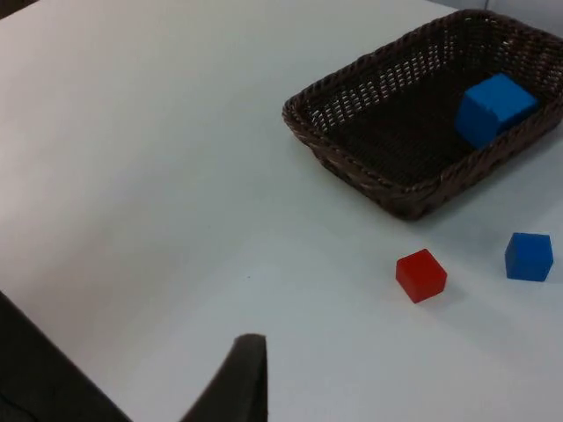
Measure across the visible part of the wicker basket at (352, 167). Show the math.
Actual size: about 27.7 cm
Edge pixels: (331, 172), (557, 36)
Size in pixels = sqrt((557 - 331)^2 + (172 - 36)^2) = 264 px
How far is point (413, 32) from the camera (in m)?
0.594
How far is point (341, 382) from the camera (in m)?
0.410
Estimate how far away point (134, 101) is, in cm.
67.5
